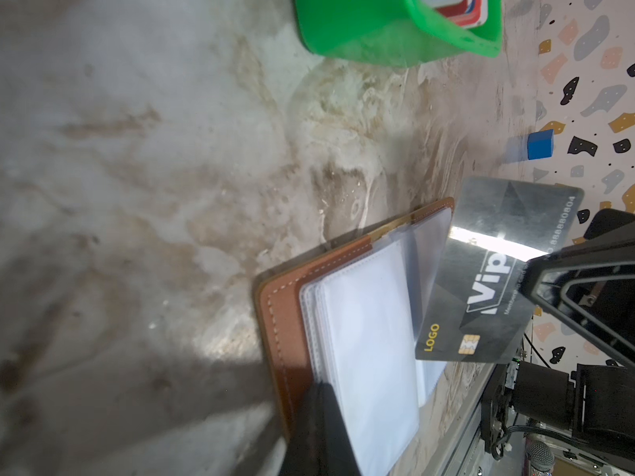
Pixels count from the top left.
Point column 228, row 60 or the black VIP credit card located at column 490, row 280: which one is nearer the camera? point column 228, row 60
Tell me the distance from the camera to point column 8, row 74. 47 millimeters
In this picture, how far from the camera is the small blue cube located at column 539, row 143? 430 millimeters
Need the camera-distance difference: point column 624, row 291 minus point column 185, row 143. 64 millimeters
How far from the camera would you say point column 415, row 155 is? 156 millimeters
How far off is point column 186, row 300 from whoever took this picture? 68 millimeters
What's the distance from my viewpoint to point column 492, row 422? 287 millimeters
